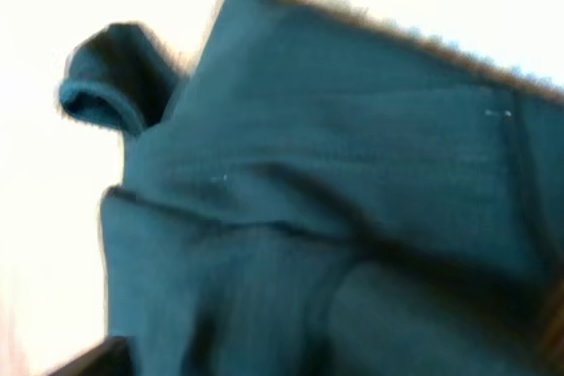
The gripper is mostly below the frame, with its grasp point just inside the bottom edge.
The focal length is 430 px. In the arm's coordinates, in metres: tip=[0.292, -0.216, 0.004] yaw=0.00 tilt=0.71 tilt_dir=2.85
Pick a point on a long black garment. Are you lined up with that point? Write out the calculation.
Long black garment: at (340, 210)
Going straight down, the gripper lands at: (357, 322)
Offset right in the picture ≈ 0.004 m
Offset up in the picture ≈ 0.033 m
Picture right, in the arm's axes = (cos(yaw), sin(yaw)) = (cos(0.00), sin(0.00)) = (1.000, 0.000)
Picture up, in the arm's axes = (-sin(yaw), cos(yaw)) = (0.000, 1.000)
Move = offset right × picture right + offset up × picture up = 0.004 × (1.000, 0.000) + 0.033 × (0.000, 1.000) = (0.004, 0.033) m
New position = tip + move = (0.292, -0.216) + (0.004, 0.033) = (0.296, -0.183) m
Distance to move = √(0.004² + 0.033²) = 0.033 m
Lined up (within 0.02 m)? 0.033 ≥ 0.02, so no
